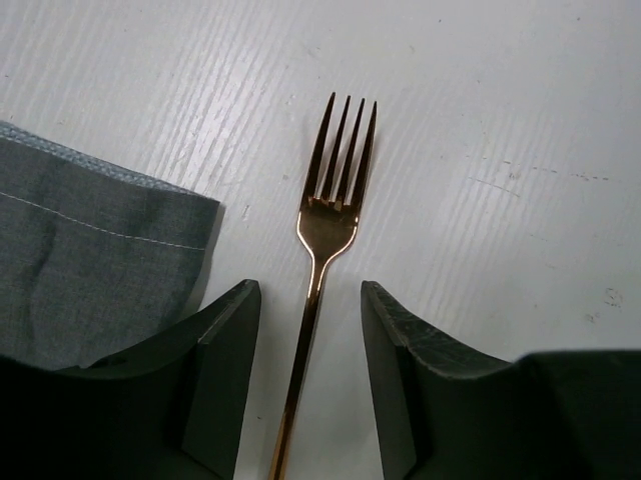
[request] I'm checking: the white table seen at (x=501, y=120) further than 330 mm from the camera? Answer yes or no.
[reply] No
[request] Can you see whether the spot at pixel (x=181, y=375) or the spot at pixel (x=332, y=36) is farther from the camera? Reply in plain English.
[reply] For the spot at pixel (x=181, y=375) versus the spot at pixel (x=332, y=36), the deeper object is the spot at pixel (x=332, y=36).
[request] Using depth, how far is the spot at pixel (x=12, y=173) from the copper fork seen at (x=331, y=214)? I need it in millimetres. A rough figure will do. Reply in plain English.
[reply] As the crow flies, the spot at pixel (x=12, y=173) to the copper fork seen at (x=331, y=214) is 116 mm.
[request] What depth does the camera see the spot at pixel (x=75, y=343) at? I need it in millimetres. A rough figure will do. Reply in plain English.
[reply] The spot at pixel (x=75, y=343) is at a depth of 138 mm.
